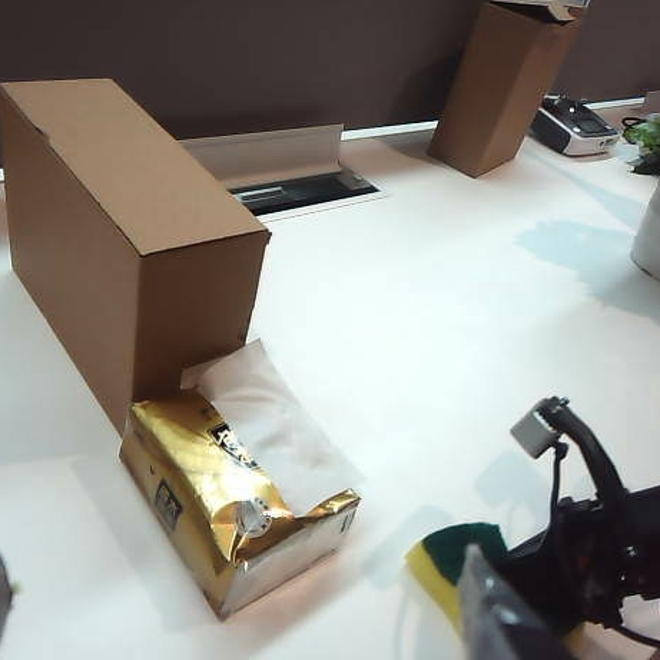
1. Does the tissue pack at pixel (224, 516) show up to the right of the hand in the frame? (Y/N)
N
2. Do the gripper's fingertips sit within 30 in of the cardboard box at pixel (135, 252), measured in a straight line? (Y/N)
Y
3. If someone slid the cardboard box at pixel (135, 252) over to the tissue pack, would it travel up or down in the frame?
down
